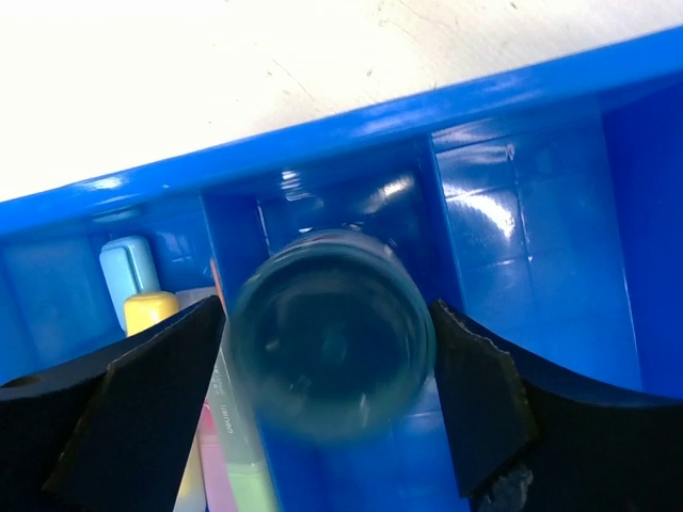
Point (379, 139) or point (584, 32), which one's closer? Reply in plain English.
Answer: It looks like point (379, 139) is nearer.
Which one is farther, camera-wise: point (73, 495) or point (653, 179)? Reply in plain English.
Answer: That's point (653, 179).
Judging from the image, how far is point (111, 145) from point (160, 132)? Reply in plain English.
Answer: Looks like 1.1 inches.
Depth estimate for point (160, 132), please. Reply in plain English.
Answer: It's about 8.3 inches away.
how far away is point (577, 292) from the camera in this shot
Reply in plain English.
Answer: The camera is 7.5 inches from point (577, 292).
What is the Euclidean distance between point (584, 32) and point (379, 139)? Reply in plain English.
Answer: Somewhere around 5.2 inches.
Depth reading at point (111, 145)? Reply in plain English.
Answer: Around 8.4 inches.
